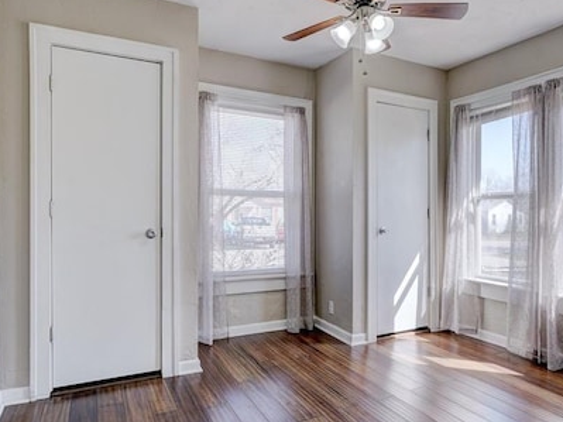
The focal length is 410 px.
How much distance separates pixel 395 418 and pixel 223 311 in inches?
76.7

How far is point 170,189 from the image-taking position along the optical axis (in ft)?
9.68

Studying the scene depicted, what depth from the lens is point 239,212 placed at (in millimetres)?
3917

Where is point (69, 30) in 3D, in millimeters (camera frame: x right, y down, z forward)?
(-1307, -1132, 2739)

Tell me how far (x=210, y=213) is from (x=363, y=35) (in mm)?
1992

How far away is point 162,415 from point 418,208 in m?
2.77

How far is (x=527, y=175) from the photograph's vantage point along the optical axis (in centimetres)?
311

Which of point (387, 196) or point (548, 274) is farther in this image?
point (387, 196)

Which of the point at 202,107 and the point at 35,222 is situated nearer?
the point at 35,222

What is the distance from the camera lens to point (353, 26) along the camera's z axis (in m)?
2.34

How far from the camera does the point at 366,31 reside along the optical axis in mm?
2376

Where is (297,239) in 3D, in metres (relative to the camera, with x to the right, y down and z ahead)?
(0.17, 0.28, 4.03)

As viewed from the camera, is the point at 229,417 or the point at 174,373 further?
the point at 174,373

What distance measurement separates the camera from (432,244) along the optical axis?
392 centimetres

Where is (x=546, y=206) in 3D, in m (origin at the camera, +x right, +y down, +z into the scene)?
(2.06, -0.03, 2.95)

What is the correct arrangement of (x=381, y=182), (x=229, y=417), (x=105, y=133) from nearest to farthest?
1. (x=229, y=417)
2. (x=105, y=133)
3. (x=381, y=182)

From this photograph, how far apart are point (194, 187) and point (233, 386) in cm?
141

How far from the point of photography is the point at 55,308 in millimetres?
2697

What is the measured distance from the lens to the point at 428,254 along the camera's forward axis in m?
3.91

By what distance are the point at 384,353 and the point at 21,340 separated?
254 cm

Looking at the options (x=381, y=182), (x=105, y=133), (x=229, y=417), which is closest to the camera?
(x=229, y=417)

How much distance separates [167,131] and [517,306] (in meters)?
3.05

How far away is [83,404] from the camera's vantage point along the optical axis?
2573 mm
